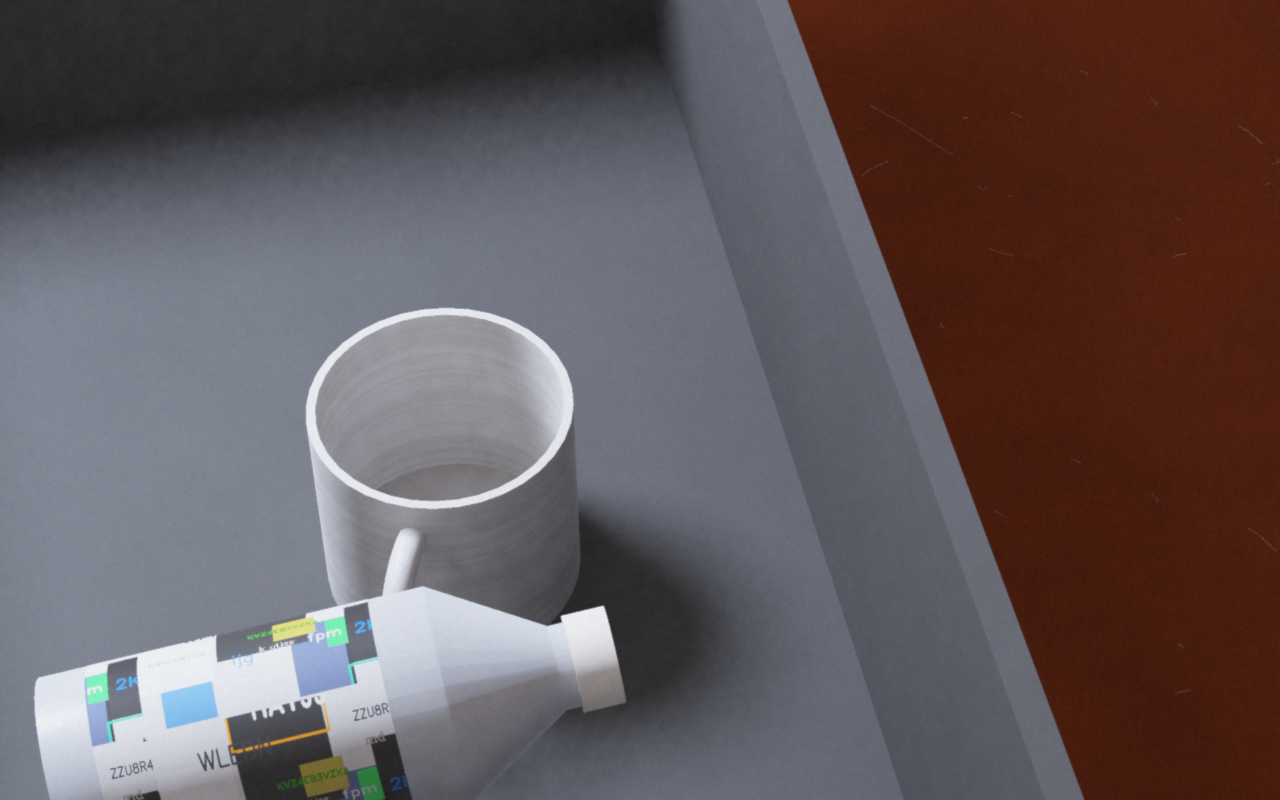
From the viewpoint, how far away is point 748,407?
1.195 m

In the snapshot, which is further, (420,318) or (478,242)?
(478,242)

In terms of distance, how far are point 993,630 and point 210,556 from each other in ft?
1.145

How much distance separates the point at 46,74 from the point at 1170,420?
464 mm

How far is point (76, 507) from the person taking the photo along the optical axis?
1.167m

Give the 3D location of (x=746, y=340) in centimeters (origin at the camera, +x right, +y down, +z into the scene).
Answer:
(4.1, -2.3, 121.7)

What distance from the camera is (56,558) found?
45.34 inches

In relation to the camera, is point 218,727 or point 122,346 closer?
point 218,727

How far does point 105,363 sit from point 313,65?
0.166 m

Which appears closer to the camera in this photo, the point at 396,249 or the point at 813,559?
the point at 813,559

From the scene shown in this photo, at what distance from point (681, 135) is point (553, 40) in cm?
7.2

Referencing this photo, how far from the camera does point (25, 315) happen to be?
123.2 cm

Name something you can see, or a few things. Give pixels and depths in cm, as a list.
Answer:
- mug (446,442): 116.4 cm

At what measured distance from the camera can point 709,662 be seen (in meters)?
1.116

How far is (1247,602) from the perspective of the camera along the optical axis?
1134 millimetres

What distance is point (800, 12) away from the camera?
1.346 meters

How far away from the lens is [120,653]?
1123mm

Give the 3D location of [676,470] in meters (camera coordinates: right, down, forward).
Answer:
(0.013, 0.026, 1.175)
